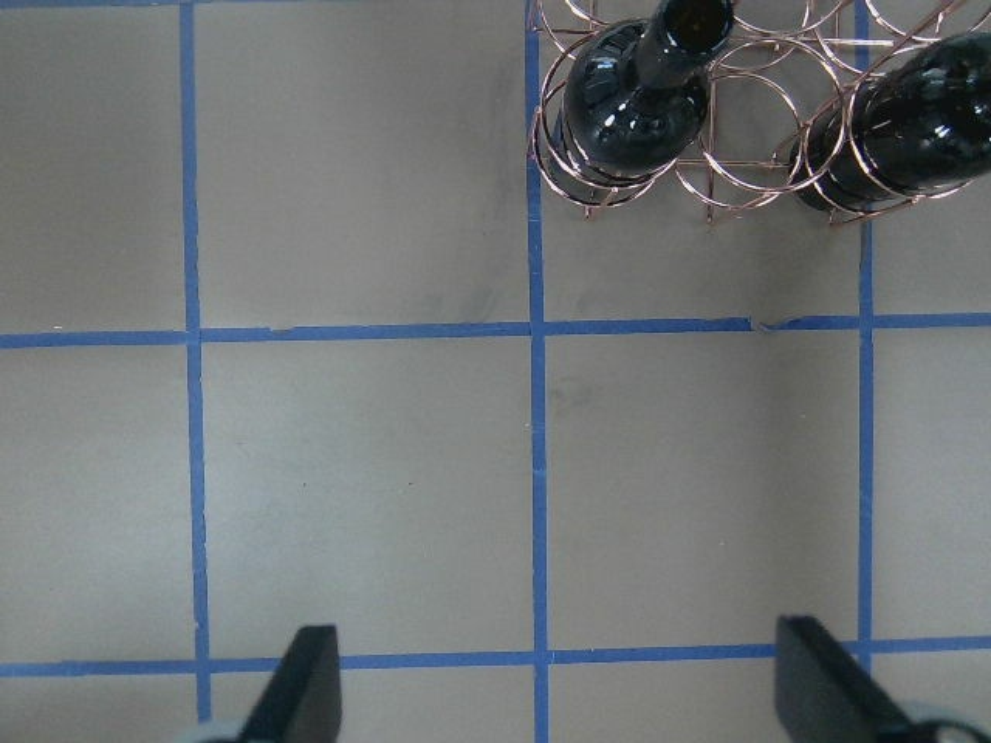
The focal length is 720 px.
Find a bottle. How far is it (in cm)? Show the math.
Location: (635, 107)
Opposite edges: (574, 65), (706, 104)
Size in pixels = √((706 − 574)² + (104 − 65)²) = 138 px
Real size ≈ 6.7 cm
Distance = focal length × real size / size in pixels = 720 × 6.7 / 138 = 35.0 cm
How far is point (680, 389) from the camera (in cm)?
51.6
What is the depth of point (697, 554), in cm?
52.1
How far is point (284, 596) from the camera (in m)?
0.516
